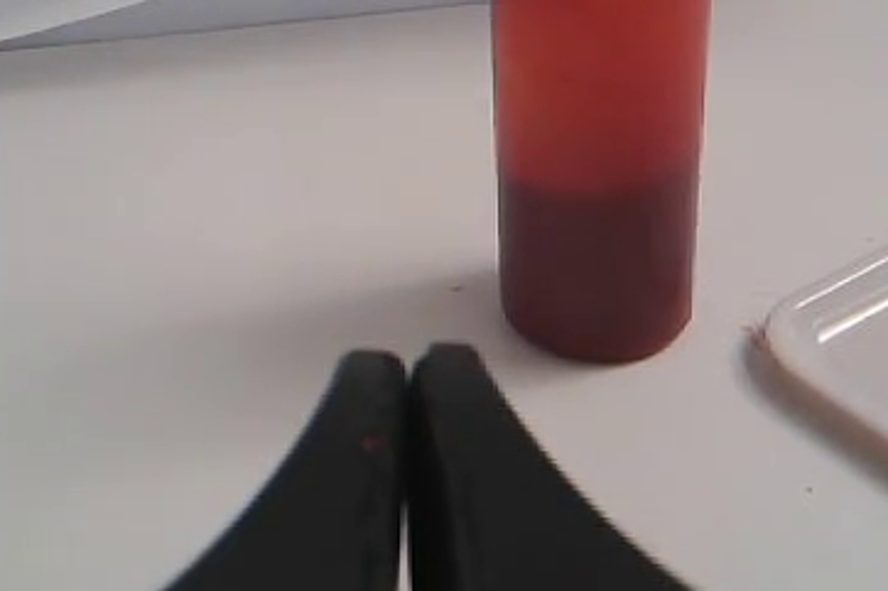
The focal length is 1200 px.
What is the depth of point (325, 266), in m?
0.468
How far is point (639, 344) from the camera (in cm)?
40.2
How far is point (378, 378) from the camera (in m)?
0.113
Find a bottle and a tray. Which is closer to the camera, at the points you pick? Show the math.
Bottle: at (602, 94), depth ≈ 36.1 cm
Tray: at (842, 320), depth ≈ 41.5 cm
Compare the depths: 36.1 < 41.5
Closer: bottle
